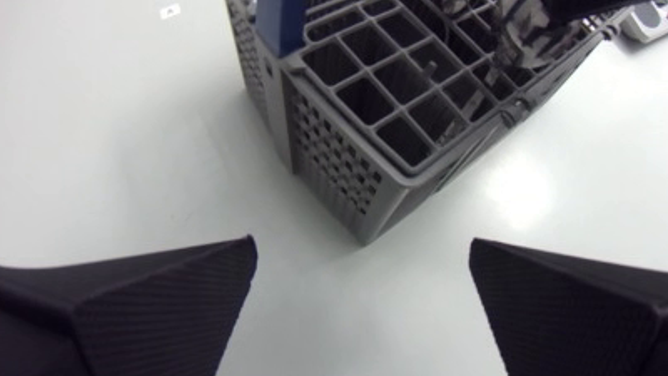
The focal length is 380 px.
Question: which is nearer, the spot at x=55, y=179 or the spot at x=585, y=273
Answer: spot at x=585, y=273

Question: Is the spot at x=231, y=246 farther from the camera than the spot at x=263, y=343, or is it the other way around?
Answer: spot at x=263, y=343

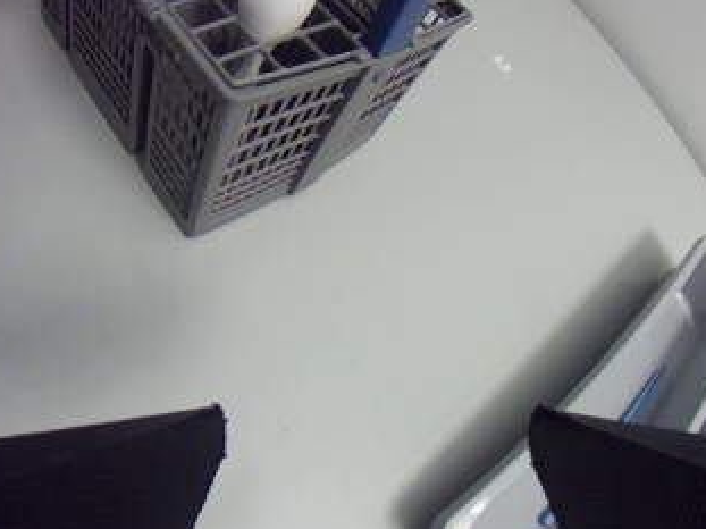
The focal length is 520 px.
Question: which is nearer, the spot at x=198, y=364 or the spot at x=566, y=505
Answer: spot at x=566, y=505

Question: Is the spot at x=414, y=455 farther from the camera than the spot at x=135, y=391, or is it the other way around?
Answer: spot at x=414, y=455

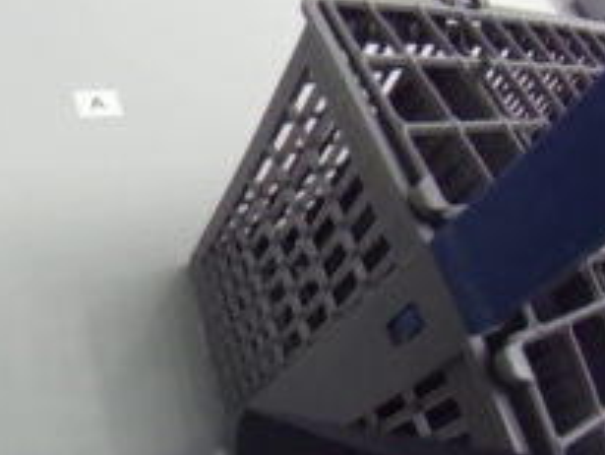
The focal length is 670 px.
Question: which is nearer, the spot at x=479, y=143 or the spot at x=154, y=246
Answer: spot at x=479, y=143

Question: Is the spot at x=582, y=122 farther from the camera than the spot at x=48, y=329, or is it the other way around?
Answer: spot at x=48, y=329

